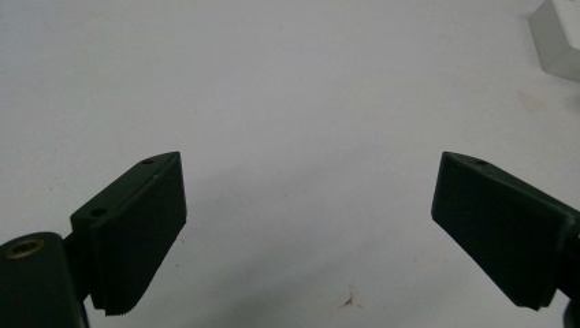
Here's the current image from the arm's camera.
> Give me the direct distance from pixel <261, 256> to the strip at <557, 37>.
Roughly 0.275 meters.
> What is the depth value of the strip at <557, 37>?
About 0.227 meters from the camera.
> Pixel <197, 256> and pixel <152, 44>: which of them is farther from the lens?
Pixel <152, 44> is deeper.
